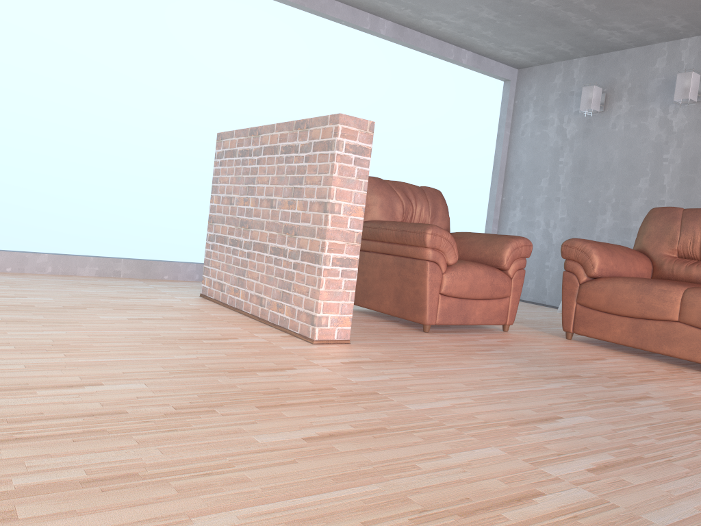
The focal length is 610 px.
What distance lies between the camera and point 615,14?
480cm

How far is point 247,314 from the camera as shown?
3358 mm

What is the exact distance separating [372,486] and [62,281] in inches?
127

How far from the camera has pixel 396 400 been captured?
2.01 m

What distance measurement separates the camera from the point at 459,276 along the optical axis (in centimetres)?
356

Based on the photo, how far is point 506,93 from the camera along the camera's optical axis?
6573 mm

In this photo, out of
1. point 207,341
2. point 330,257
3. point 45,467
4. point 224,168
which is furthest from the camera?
point 224,168

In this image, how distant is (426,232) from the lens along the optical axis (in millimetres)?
3403

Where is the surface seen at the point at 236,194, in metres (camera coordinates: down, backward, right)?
(-0.41, -3.58, -0.67)

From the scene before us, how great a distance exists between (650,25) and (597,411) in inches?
159

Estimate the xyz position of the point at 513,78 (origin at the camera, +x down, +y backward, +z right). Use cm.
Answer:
(-199, -655, 175)

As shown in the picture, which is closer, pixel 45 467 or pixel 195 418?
pixel 45 467

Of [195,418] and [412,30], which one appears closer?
[195,418]

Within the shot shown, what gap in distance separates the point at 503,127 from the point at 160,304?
4504 mm

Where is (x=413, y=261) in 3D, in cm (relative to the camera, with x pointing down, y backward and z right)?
(-1, -352, 36)

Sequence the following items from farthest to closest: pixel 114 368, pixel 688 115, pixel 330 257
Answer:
pixel 688 115 → pixel 330 257 → pixel 114 368

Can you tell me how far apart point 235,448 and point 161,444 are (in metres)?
0.17

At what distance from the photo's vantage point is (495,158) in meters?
6.65

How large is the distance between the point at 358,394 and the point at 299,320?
0.94 m

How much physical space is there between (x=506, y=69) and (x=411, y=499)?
19.7 ft

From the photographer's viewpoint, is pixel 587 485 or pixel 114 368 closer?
pixel 587 485

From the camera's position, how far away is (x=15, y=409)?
4.98 ft

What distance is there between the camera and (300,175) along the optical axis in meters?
2.99
